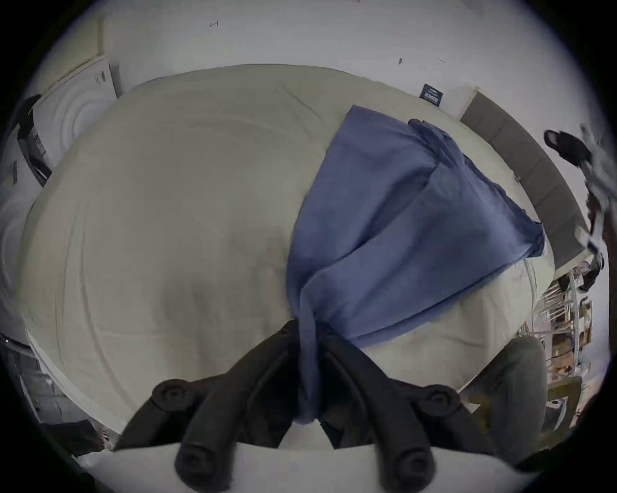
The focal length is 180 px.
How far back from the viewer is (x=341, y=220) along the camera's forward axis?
6.55 inches

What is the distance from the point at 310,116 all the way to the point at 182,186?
212mm

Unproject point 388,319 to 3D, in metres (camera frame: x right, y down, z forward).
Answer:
(0.075, 0.068, 0.153)

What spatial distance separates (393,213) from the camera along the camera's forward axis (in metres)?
0.179

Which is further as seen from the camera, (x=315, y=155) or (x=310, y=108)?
(x=310, y=108)

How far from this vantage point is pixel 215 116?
21.0 cm

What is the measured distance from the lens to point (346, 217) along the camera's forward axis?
168 mm

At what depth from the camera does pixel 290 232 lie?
149 mm

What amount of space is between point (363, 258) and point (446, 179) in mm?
206

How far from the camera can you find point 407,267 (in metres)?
0.164

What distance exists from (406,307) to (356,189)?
0.130 m

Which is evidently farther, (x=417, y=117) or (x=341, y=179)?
(x=417, y=117)

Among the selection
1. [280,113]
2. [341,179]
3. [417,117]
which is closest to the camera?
[341,179]

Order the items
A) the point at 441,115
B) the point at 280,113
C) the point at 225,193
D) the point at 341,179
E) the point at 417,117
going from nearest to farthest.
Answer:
the point at 225,193 < the point at 341,179 < the point at 280,113 < the point at 417,117 < the point at 441,115

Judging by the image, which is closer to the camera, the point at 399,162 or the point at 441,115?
the point at 399,162

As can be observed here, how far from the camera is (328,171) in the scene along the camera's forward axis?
184mm

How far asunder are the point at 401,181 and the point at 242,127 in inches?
8.54

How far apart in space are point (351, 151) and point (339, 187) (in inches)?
2.69

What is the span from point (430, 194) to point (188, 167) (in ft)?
0.948

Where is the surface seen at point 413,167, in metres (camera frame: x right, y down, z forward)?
(0.144, -0.111, 0.210)

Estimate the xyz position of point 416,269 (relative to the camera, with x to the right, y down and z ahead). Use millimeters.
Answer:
(110, 23, 166)

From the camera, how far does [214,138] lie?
7.20 inches

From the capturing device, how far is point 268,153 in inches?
7.09
